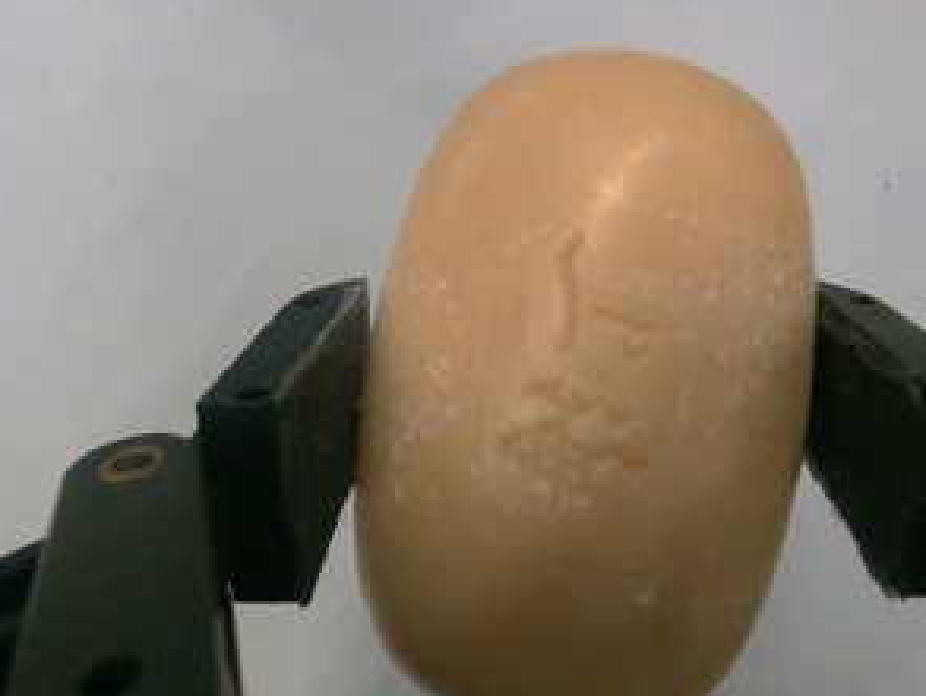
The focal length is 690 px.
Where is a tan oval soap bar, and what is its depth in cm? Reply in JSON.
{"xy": [592, 362], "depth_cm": 7.6}
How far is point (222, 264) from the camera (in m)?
0.177
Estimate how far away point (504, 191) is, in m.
0.084
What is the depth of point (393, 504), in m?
0.084
